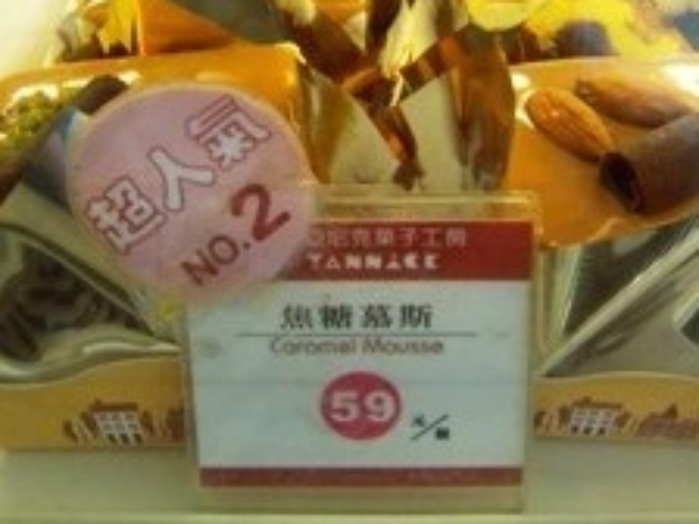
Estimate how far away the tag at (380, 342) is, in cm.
26.2
